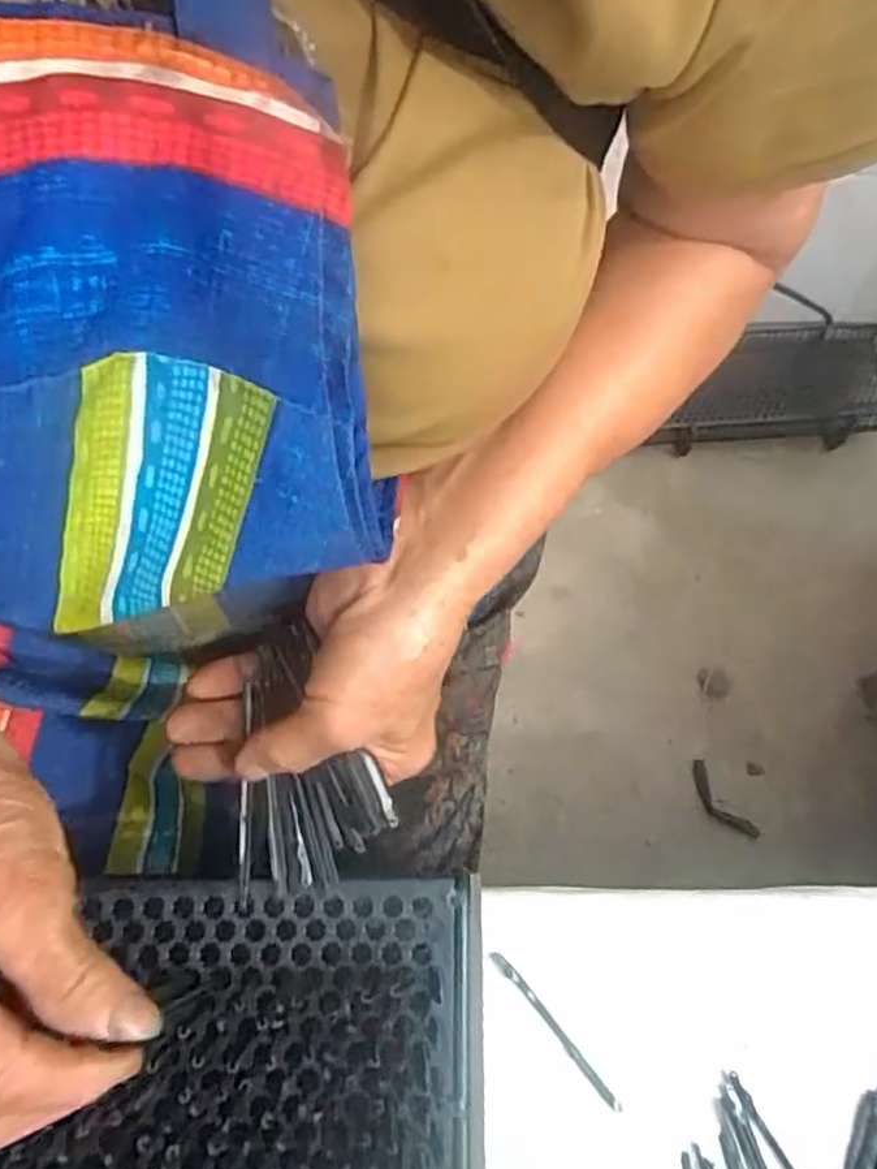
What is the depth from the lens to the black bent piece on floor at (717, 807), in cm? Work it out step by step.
Edges: (692, 762), (755, 841)
Physical size parallel to the image plane ~ 12.2 cm
Size in the image = sqrt((755 - 692)**2 + (841 - 762)**2) = 101 px
Focal length ~ 770 px
Distance from the camera = focal length * physical size / size in the image = 770 * 12.2 / 101 = 93.0 cm
